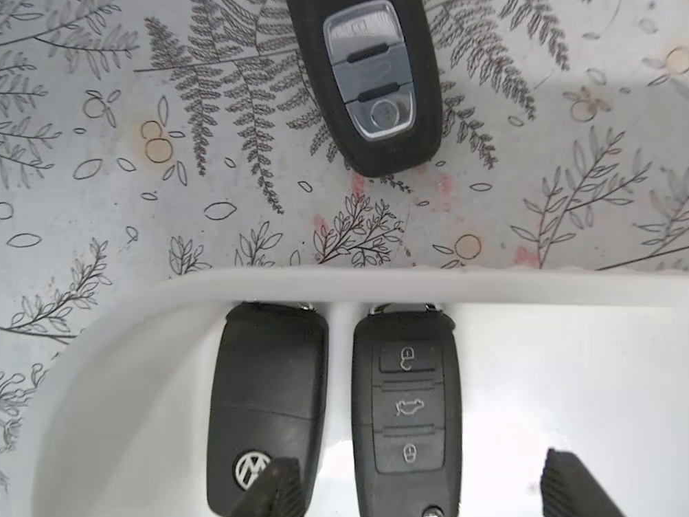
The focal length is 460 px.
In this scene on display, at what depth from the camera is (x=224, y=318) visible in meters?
0.164

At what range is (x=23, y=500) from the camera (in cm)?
11.2

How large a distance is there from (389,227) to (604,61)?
0.086 meters

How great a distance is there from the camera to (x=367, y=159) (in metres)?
0.138

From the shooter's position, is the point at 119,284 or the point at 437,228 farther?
the point at 119,284

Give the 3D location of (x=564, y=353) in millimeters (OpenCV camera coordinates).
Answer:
(74, 29, 149)

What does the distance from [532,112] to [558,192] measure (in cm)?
2.6

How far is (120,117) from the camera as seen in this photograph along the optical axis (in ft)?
0.533

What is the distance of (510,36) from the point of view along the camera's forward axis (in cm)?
13.7

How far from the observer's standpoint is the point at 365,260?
0.157 m

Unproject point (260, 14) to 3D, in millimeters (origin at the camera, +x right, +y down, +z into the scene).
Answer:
(-26, -74, 149)

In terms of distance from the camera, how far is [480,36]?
0.139 m

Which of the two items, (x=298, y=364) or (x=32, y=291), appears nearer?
(x=298, y=364)

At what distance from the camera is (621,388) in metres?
0.147

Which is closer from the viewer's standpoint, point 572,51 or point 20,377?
point 572,51

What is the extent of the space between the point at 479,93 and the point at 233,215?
90mm

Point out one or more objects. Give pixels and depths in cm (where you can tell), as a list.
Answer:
- car key (406,410): 14.2 cm
- box (533,288)
- VW fob (264,403): 15.0 cm

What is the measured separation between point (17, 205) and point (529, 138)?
0.564 ft
